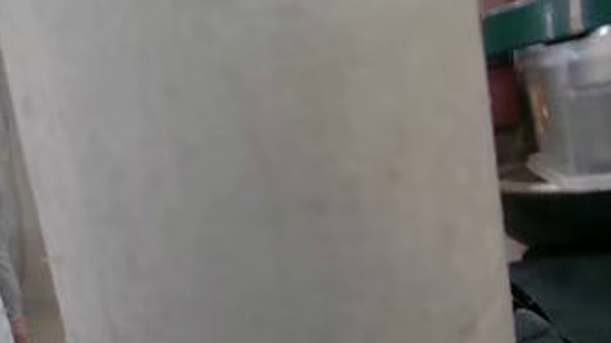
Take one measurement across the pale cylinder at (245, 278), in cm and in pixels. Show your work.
Actual size ≈ 3.5 cm
Edges: (60, 301), (502, 247)
Apparent size = √((502 - 60)² + (301 - 247)²) = 445 px
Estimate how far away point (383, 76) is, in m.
0.056
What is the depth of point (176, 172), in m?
0.054
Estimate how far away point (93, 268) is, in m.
0.057
